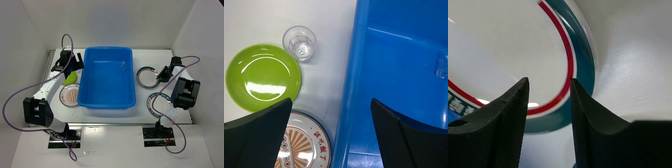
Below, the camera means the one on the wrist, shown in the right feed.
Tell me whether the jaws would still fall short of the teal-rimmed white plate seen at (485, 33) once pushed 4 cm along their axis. Yes
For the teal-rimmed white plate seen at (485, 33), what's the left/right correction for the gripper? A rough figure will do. 2 in to the left
